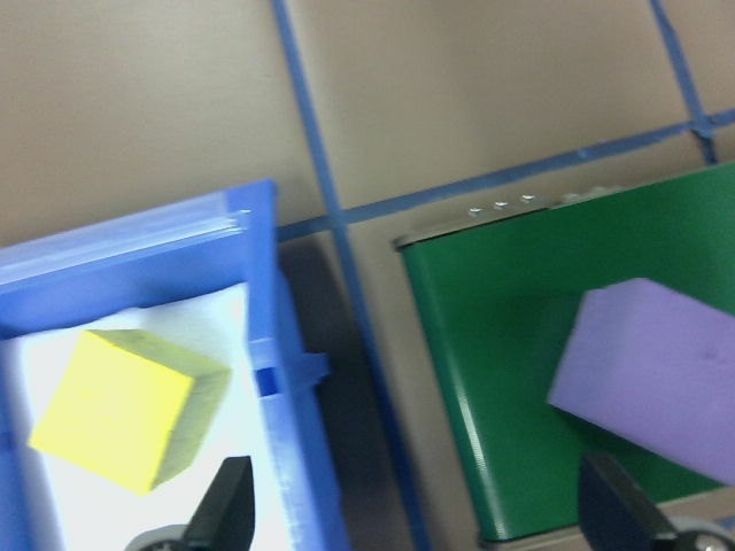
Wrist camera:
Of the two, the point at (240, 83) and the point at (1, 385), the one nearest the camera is the point at (1, 385).
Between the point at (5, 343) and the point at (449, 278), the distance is 26 cm.
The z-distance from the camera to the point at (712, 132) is 34 cm.
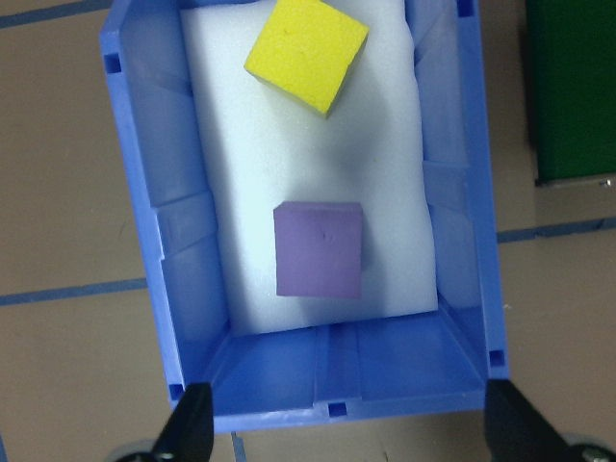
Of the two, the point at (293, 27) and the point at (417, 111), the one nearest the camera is the point at (293, 27).
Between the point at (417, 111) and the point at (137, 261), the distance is 27 cm.
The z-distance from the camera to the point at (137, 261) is 40 cm.
